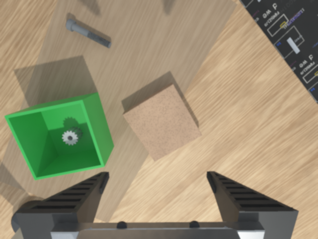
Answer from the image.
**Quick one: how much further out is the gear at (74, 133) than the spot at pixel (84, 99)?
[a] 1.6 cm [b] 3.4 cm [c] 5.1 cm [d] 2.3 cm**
c

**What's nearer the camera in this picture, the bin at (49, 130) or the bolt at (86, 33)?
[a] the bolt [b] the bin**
a

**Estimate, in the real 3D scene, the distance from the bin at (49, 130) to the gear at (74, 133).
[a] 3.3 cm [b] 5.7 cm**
b

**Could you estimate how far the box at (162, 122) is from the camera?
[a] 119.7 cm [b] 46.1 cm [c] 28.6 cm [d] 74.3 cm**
c

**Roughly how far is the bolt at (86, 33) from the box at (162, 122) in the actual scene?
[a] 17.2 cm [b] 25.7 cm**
a

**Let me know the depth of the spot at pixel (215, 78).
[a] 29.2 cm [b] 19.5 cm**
a

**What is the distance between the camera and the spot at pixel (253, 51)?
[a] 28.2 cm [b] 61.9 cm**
a

